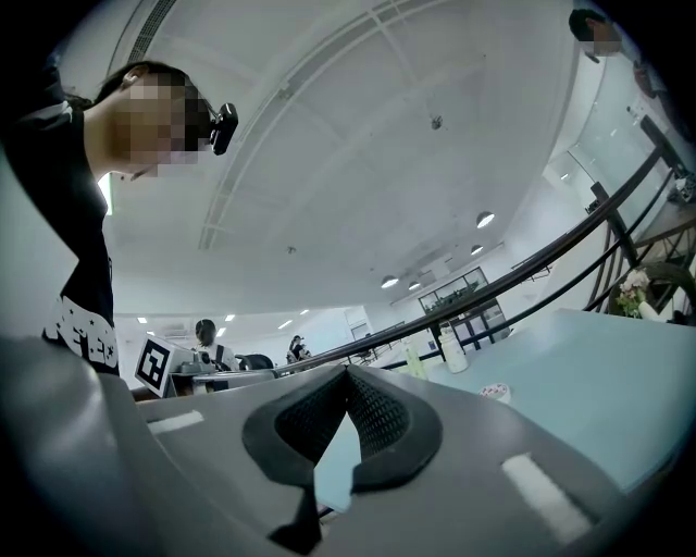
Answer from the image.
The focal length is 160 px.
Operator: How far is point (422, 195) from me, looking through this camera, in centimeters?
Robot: Along the camera's viewing axis, point (422, 195) is 365.3 centimeters out.
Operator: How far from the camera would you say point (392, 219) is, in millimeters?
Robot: Seen from the camera, point (392, 219) lies at a depth of 4153 millimeters.
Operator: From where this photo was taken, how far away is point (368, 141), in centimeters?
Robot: In this image, the depth of point (368, 141) is roughly 218.5 centimeters.
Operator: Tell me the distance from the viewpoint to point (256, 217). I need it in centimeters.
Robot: Point (256, 217) has a depth from the camera of 271.9 centimeters.
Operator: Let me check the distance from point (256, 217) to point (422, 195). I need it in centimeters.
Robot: The straight-line distance between point (256, 217) and point (422, 195) is 384.0 centimeters.
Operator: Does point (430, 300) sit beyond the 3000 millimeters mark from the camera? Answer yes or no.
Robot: Yes
